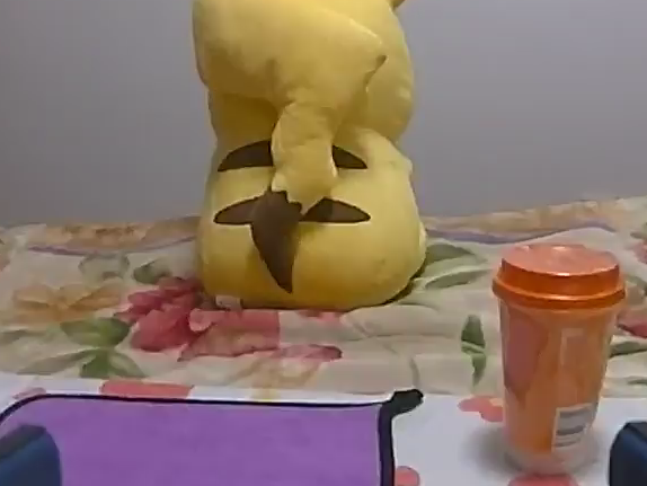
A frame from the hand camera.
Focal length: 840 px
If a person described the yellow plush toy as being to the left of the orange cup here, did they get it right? Yes
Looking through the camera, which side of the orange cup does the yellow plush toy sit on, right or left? Left
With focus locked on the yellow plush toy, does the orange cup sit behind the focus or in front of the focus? In front of the focus
